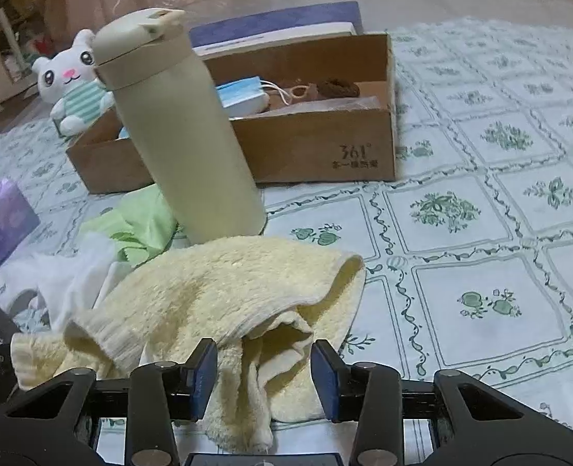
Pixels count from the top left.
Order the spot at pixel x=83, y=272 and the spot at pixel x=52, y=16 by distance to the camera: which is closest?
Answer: The spot at pixel x=83, y=272.
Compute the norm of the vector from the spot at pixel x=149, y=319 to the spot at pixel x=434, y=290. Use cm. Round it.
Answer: Approx. 16 cm.
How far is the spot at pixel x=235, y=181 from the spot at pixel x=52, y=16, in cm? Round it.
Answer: Approx. 235 cm.
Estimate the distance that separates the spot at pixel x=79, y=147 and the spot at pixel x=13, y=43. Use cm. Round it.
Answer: Approx. 162 cm.
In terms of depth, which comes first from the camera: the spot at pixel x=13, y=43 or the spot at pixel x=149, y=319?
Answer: The spot at pixel x=149, y=319.
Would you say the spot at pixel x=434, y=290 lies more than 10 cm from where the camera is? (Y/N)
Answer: Y.
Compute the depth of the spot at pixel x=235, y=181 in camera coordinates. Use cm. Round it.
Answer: Approx. 27 cm.
